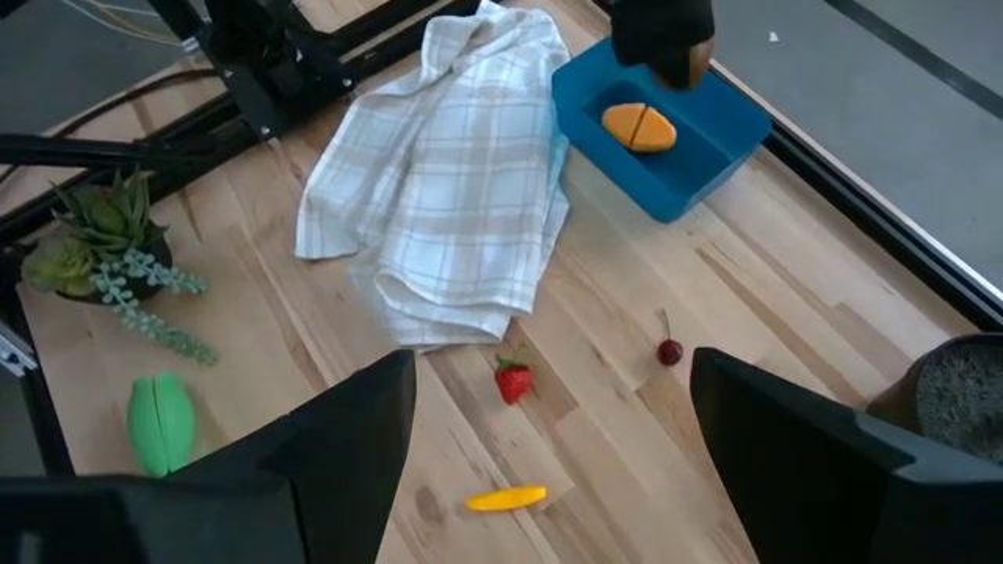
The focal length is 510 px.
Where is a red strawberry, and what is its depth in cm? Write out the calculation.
Pixel: (513, 381)
Edges: (505, 358), (522, 396)
Span in pixels = sqrt((522 - 505)^2 + (396 - 358)^2) = 42 px
Real span: about 3.5 cm
Depth = focal length * real span / span in pixels = 510 * 3.5 / 42 = 42.5 cm
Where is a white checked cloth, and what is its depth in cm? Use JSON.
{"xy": [447, 179], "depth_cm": 51.8}
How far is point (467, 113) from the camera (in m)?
0.532
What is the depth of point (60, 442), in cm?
46.7
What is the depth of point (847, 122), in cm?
158.1
